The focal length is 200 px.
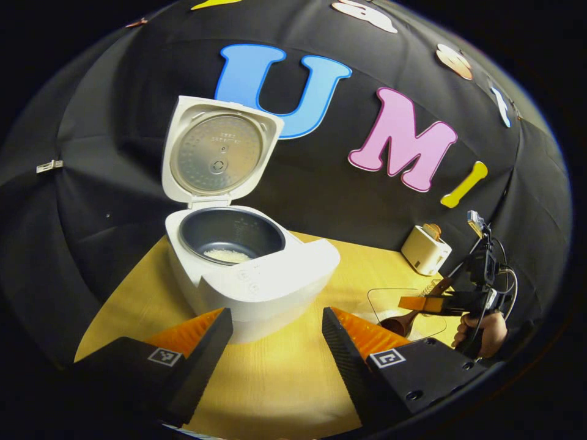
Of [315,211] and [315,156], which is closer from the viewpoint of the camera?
[315,156]

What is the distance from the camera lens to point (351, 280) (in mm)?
543

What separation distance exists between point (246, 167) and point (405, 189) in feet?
1.720

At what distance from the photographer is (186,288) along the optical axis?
25.1 cm

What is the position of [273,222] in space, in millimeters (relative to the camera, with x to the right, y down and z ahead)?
(-44, 7, 422)

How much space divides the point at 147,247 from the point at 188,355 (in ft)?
2.453

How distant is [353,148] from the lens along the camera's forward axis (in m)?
0.497

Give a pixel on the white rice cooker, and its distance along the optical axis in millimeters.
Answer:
(255, 278), 204 millimeters

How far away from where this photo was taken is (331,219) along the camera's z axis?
676 mm

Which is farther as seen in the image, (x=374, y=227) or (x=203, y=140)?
(x=374, y=227)

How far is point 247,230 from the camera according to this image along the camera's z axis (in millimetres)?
454

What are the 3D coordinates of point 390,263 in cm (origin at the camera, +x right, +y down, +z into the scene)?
(39.5, 19.6, 70.8)

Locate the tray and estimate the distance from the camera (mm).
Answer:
(377, 299), 483 mm

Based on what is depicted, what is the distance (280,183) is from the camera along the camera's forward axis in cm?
56.6

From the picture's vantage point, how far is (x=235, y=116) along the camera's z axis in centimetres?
31.3

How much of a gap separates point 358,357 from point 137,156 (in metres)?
0.680

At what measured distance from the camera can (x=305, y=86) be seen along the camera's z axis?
0.376 metres

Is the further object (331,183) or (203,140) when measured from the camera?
(331,183)

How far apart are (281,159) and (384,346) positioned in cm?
51.3
